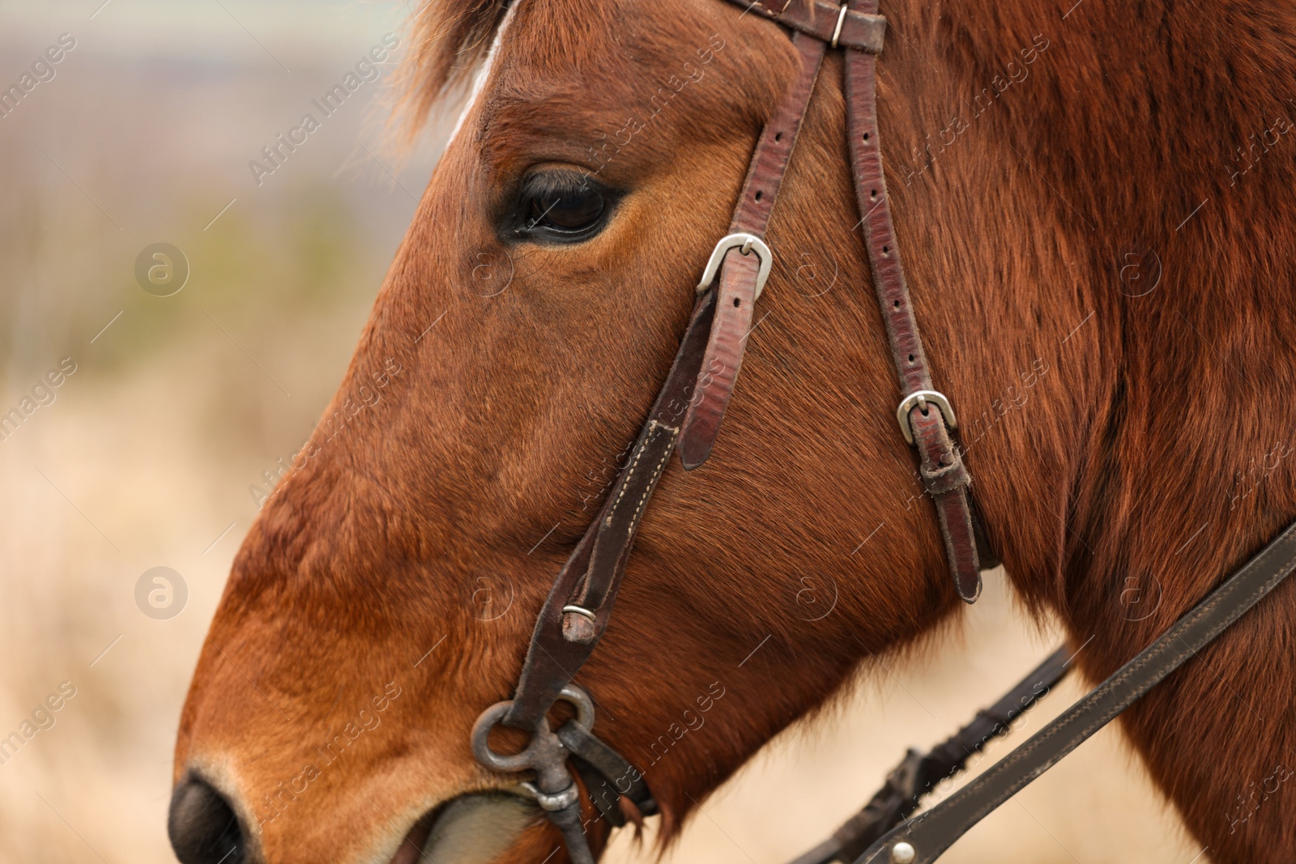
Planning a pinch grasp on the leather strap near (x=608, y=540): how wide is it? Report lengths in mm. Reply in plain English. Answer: The leather strap near (x=608, y=540) is approximately 22 millimeters in width.
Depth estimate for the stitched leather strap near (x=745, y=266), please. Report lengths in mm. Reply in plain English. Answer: Along the camera's viewing axis, the stitched leather strap near (x=745, y=266) is 540 millimeters out.
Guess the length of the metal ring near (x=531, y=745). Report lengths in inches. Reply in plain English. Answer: The maximum extent of the metal ring near (x=531, y=745) is roughly 2.5 inches.
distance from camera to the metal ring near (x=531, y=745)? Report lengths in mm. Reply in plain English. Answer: Seen from the camera, the metal ring near (x=531, y=745) lies at a depth of 590 millimeters.
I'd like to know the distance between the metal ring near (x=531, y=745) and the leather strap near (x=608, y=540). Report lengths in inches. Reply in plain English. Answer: A straight line from the metal ring near (x=531, y=745) to the leather strap near (x=608, y=540) would be 4.4 inches long.
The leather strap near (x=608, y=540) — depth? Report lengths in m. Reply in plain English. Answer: The leather strap near (x=608, y=540) lies at roughly 0.563 meters from the camera.
